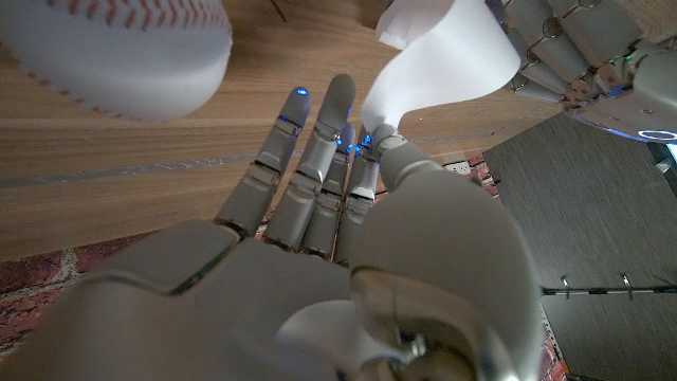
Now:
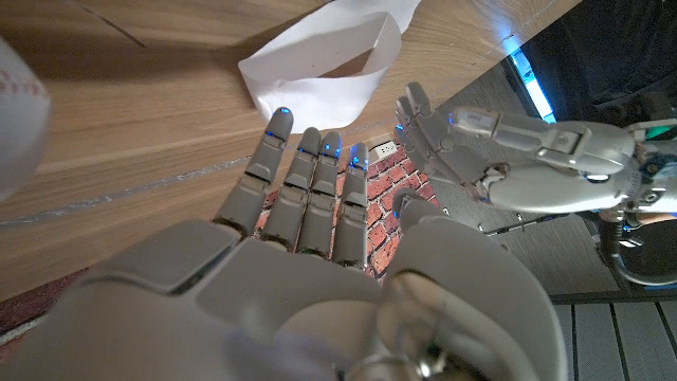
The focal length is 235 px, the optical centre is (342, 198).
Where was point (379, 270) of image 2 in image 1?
hidden
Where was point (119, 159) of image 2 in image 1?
[238, 125]
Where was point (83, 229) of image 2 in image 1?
[197, 186]
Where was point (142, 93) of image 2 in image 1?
[271, 66]
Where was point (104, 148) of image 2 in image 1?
[232, 113]
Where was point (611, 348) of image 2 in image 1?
out of view
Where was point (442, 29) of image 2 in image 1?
hidden
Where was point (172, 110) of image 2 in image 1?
[288, 86]
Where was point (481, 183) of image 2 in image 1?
moved
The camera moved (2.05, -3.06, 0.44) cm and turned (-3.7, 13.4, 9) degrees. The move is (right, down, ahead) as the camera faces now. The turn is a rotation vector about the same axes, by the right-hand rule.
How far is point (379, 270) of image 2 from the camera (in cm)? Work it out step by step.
In image 1: hidden, so can't triangulate
Estimated depth ≈ 79.1 cm
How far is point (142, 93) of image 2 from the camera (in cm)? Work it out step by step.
In image 1: (271, 66)
Lens distortion: small, but non-square pixels can throw off triangulation
Estimated depth ≈ 15.5 cm
